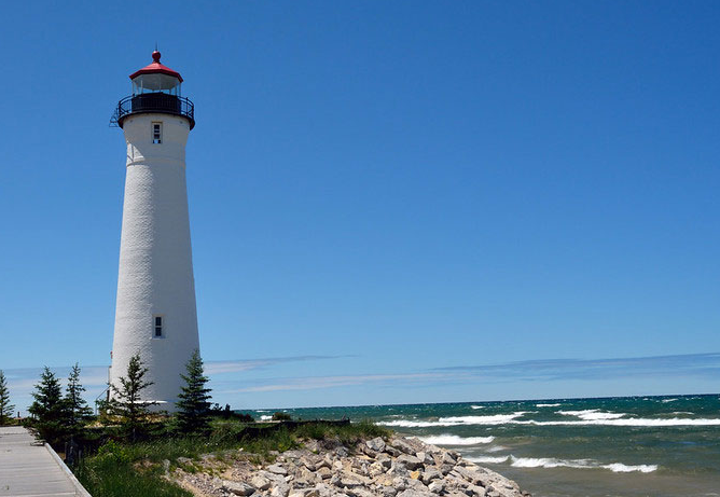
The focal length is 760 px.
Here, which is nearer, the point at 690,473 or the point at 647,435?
the point at 690,473

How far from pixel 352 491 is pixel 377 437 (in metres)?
3.98

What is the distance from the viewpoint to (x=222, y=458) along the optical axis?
15271 millimetres

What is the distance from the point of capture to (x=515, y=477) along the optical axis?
24.2 meters

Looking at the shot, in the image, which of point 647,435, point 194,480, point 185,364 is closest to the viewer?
point 194,480

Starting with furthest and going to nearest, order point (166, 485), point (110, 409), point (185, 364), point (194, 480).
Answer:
1. point (185, 364)
2. point (110, 409)
3. point (194, 480)
4. point (166, 485)

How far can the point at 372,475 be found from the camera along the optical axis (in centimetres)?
1630

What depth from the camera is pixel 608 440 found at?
35346 mm

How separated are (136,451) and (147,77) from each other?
11.7 metres

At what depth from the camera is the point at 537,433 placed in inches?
1640

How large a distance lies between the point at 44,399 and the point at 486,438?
2987 cm

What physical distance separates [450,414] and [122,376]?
197 feet

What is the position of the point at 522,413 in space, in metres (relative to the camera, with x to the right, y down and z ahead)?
(15.32, 15.58, 71.00)

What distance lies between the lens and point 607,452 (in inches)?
1174

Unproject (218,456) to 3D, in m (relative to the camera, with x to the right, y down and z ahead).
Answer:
(-2.87, 4.21, 15.26)

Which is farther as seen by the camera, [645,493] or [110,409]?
[645,493]

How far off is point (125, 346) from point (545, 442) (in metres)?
22.4

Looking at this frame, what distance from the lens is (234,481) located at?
14241mm

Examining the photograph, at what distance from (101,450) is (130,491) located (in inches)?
199

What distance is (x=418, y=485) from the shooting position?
15.5 meters

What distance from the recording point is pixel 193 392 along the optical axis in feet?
57.0

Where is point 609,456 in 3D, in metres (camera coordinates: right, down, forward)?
(9.41, 7.85, 28.31)

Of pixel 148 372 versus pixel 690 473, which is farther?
pixel 690 473
